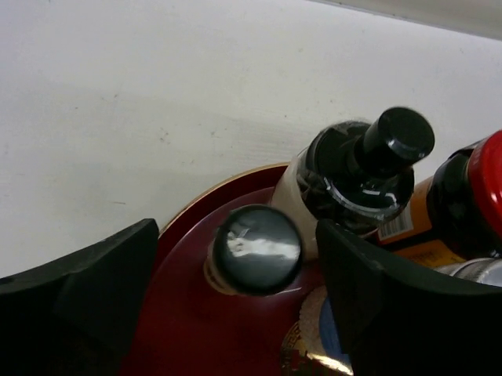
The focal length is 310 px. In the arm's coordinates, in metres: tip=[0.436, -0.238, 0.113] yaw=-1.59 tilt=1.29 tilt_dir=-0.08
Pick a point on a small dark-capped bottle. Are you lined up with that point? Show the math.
Small dark-capped bottle: at (256, 249)
Going straight down, the gripper lands at: (235, 226)
Gap right in the image ≈ 0.007 m
Gap up in the image ≈ -0.015 m
Image right, in the arm's axes = (cos(yaw), sin(yaw)) = (cos(-1.59), sin(-1.59)) = (-0.019, -1.000)
Image up, in the arm's axes = (-sin(yaw), cos(yaw)) = (1.000, -0.019)
Move = gap right · image right + gap up · image up = 0.007 · (-0.019, -1.000) + (-0.015) · (1.000, -0.019) = (-0.015, -0.007) m
Goal = tip + move = (0.436, -0.238) + (-0.015, -0.007) = (0.421, -0.245) m
Length of the move = √((-0.015)² + (-0.007)²) = 0.017 m
Lined up (within 0.02 m)? 0.017 < 0.02, so yes
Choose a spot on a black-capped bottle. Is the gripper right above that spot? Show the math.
Black-capped bottle: at (361, 176)
Going straight down, the gripper lands at: (235, 226)
Gap right in the image ≈ 0.055 m
Gap up in the image ≈ 0.018 m
Image right, in the arm's axes = (cos(yaw), sin(yaw)) = (cos(-1.59), sin(-1.59)) = (-0.019, -1.000)
Image up, in the arm's axes = (-sin(yaw), cos(yaw)) = (1.000, -0.019)
Move = gap right · image right + gap up · image up = 0.055 · (-0.019, -1.000) + 0.018 · (1.000, -0.019) = (0.017, -0.055) m
Goal = tip + move = (0.436, -0.238) + (0.017, -0.055) = (0.453, -0.293) m
Length of the move = √(0.017² + (-0.055)²) = 0.058 m
Lined up (within 0.02 m)? 0.058 ≥ 0.02, so no
